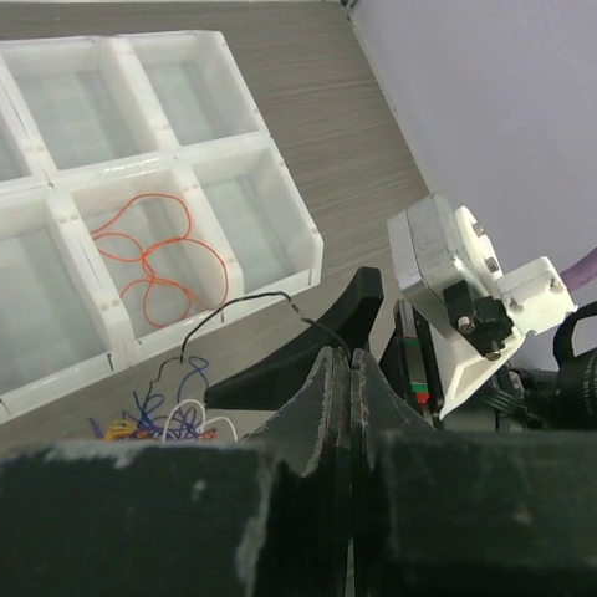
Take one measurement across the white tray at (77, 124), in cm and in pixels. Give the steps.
Actual size ≈ 34.8 cm
Edges: (24, 41), (160, 352)
Apparent size = √((160 - 24)² + (352 - 41)²) = 339 px
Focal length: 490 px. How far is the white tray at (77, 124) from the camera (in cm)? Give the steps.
Distance = focal length × actual size / apparent size = 490 × 34.8 / 339 = 50.3 cm
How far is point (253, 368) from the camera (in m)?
0.258
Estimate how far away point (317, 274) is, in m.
0.611
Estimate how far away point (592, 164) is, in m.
0.640
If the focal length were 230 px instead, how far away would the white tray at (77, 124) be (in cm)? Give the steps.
Distance = focal length × actual size / apparent size = 230 × 34.8 / 339 = 23.6 cm
